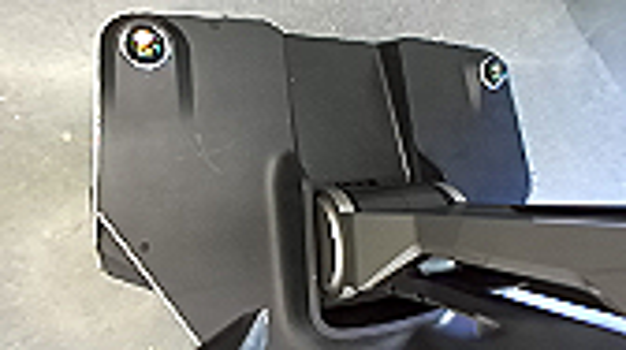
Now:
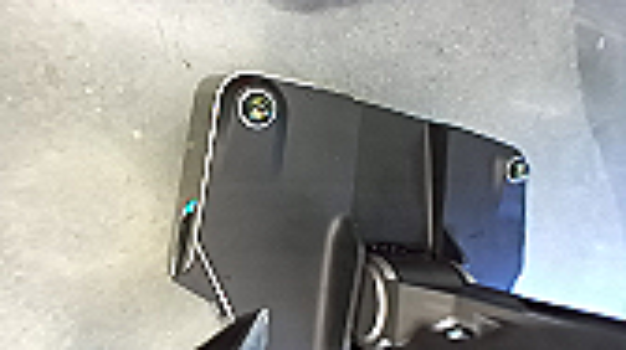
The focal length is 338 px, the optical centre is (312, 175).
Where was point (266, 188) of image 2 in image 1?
[176, 135]
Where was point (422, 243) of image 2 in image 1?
[399, 176]
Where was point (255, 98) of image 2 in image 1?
[138, 32]
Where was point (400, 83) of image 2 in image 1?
[353, 28]
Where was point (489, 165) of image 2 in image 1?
[459, 73]
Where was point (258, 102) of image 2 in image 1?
[144, 35]
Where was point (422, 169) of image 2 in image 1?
[381, 94]
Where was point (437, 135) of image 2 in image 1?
[389, 53]
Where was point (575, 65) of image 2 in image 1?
out of view
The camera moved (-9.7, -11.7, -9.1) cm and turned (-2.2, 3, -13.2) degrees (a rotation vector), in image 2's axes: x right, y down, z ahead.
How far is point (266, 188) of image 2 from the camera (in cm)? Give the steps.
Same point in image 1: (176, 135)
Lens distortion: small
Corrected for the turn = (176, 135) rotated by (2.2, -3, 13.2) degrees = (169, 88)
Disparity in y = 88 − 188 = -100 px
Pixels from centre = 88 − 175 = -87 px
Depth = (focal length × move down − pixels from centre × move ahead) ÷ disparity = (338 × (-11.7) − (-87) × (-9.1)) ÷ (-100) = (-3954.6 − 791.7) ÷ (-100) = -4746.3 ÷ (-100) = 47.5 cm
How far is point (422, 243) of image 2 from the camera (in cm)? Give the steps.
Same point in image 1: (399, 176)
Lens distortion: small
Corrected for the turn = (399, 176) rotated by (2.2, -3, 13.2) degrees = (379, 181)
Disparity in y = 181 − 243 = -62 px
Pixels from centre = 181 − 175 = 6 px
Depth = (focal length × move down − pixels from centre × move ahead) ÷ disparity = (338 × (-11.7) − 6 × (-9.1)) ÷ (-62) = (-3954.6 − (-54.6)) ÷ (-62) = -3900 ÷ (-62) = 62.9 cm
